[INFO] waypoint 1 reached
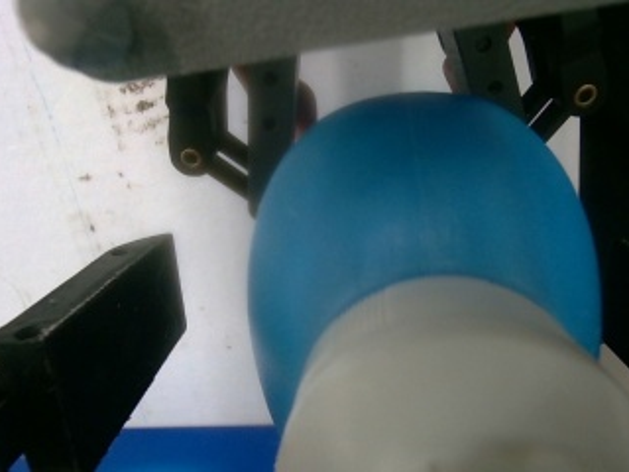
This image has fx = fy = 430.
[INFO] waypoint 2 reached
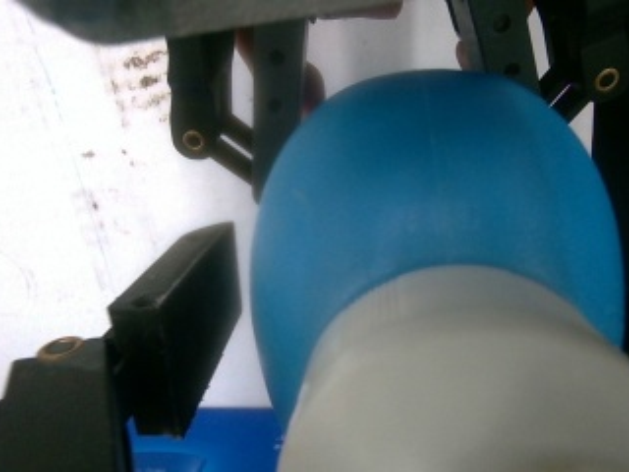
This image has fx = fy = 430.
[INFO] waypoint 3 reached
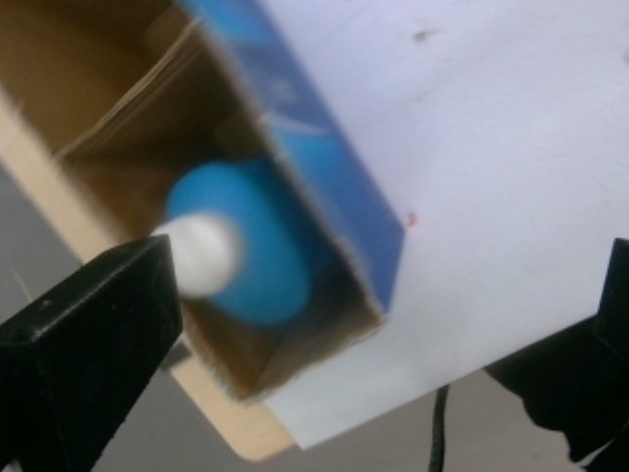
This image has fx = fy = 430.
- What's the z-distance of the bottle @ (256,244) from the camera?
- From the look of it, the bottle @ (256,244) is 18.6 centimetres from the camera.
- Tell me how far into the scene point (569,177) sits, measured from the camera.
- Along the camera's viewing axis, point (569,177) is 30.5 centimetres out.
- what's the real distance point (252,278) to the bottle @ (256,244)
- A straight line from point (252,278) to the bottle @ (256,244) would be 1.5 centimetres long.
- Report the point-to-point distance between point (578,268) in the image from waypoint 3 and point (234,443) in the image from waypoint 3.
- The Euclidean distance from point (578,268) in the image from waypoint 3 to point (234,443) in the image from waypoint 3 measures 39.1 centimetres.
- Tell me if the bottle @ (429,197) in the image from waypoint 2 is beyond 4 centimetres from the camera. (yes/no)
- Yes.
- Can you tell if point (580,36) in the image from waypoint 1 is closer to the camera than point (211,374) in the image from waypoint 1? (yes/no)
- Yes.
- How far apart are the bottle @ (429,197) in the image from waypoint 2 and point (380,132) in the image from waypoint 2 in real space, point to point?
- distance from the bottle @ (429,197) in the image from waypoint 2 to point (380,132) in the image from waypoint 2 is roughly 1.4 centimetres
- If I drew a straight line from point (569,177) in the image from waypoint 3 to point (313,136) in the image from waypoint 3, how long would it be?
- Point (569,177) in the image from waypoint 3 and point (313,136) in the image from waypoint 3 are 20.1 centimetres apart.
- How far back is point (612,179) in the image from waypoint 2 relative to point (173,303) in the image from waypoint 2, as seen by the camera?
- Point (612,179) in the image from waypoint 2 sits deeper in the scene than point (173,303) in the image from waypoint 2, by 22.7 centimetres.
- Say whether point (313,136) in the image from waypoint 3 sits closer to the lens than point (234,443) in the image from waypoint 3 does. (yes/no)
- Yes.
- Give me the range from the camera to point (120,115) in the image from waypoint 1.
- Seen from the camera, point (120,115) in the image from waypoint 1 lies at a depth of 25.6 centimetres.
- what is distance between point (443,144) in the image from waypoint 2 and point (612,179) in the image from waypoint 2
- The vector from point (443,144) in the image from waypoint 2 to point (612,179) in the image from waypoint 2 has a length of 31.9 centimetres.
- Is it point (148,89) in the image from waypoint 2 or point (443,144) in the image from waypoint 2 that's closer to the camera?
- In the comparison between point (148,89) in the image from waypoint 2 and point (443,144) in the image from waypoint 2, the closer to the camera is point (443,144) in the image from waypoint 2.
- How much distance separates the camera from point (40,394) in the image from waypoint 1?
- The distance between the lens and point (40,394) in the image from waypoint 1 is 7.8 centimetres.
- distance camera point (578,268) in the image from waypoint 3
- The scene depth at point (578,268) in the image from waypoint 3 is 32.1 centimetres.
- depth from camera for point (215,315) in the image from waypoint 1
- Point (215,315) in the image from waypoint 1 appears at a camera distance of 28.5 centimetres.
